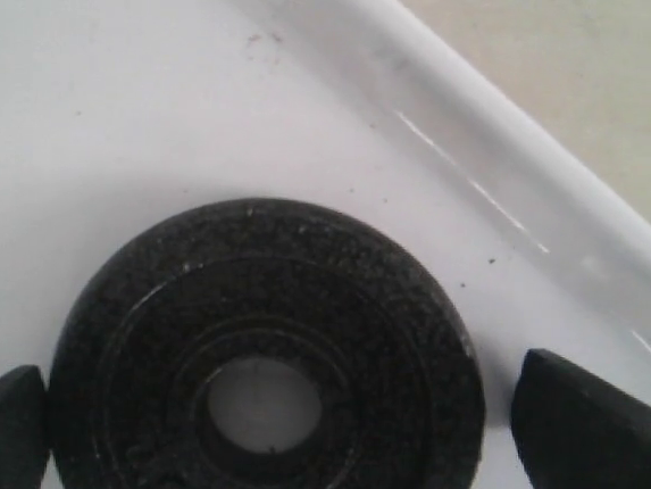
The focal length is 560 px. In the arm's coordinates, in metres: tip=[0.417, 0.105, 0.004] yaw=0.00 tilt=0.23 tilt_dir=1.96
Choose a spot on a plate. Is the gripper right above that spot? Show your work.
Plate: at (380, 308)
Spot straight below the gripper: (293, 397)
Gap right in the picture ≈ 0.017 m
Gap up in the picture ≈ 0.023 m
Picture right, in the arm's axes = (cos(yaw), sin(yaw)) = (cos(0.00), sin(0.00)) = (1.000, 0.000)
Picture up, in the arm's axes = (-sin(yaw), cos(yaw)) = (0.000, 1.000)
Move = gap right × picture right + gap up × picture up = 0.017 × (1.000, 0.000) + 0.023 × (0.000, 1.000) = (0.017, 0.023) m
New position = tip + move = (0.417, 0.105) + (0.017, 0.023) = (0.434, 0.128) m
Length of the move = √(0.017² + 0.023²) = 0.029 m
Lined up (within 0.02 m)? 0.029 ≥ 0.02, so no
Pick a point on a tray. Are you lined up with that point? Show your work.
Tray: at (94, 113)
Spot straight below the gripper: (293, 397)
Gap right in the picture ≈ -0.047 m
Gap up in the picture ≈ 0.062 m
Picture right, in the arm's axes = (cos(yaw), sin(yaw)) = (cos(0.00), sin(0.00)) = (1.000, 0.000)
Picture up, in the arm's axes = (-sin(yaw), cos(yaw)) = (0.000, 1.000)
Move = gap right × picture right + gap up × picture up = -0.047 × (1.000, 0.000) + 0.062 × (0.000, 1.000) = (-0.047, 0.062) m
New position = tip + move = (0.417, 0.105) + (-0.047, 0.062) = (0.370, 0.167) m
Length of the move = √((-0.047)² + 0.062²) = 0.078 m
Lined up (within 0.02 m)? 0.078 ≥ 0.02, so no
